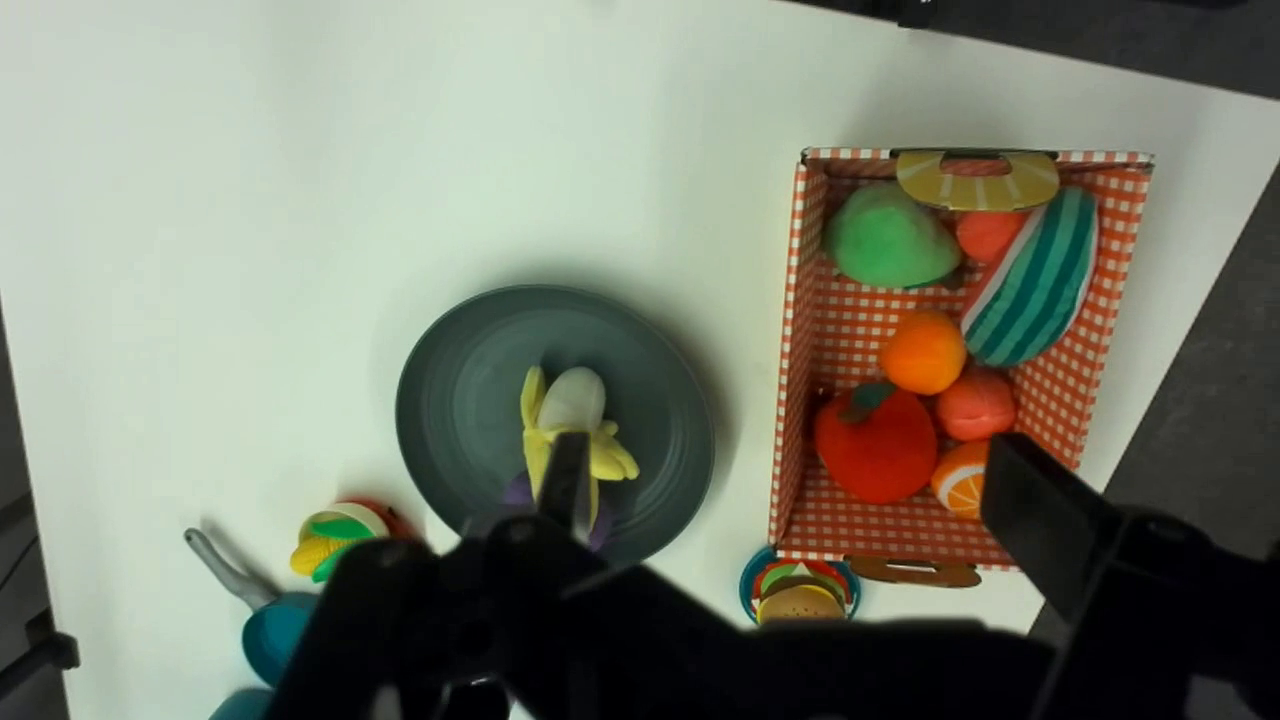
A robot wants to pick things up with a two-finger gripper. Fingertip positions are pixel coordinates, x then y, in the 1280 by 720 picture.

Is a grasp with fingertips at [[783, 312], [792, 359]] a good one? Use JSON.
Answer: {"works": false, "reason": "too_narrow"}

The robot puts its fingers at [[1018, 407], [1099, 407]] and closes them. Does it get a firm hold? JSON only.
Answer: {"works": true}

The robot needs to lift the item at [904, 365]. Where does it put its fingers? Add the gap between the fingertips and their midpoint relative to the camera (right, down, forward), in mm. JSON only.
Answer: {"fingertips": [[762, 333], [814, 339]], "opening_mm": 33, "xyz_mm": [93, -17, 473]}

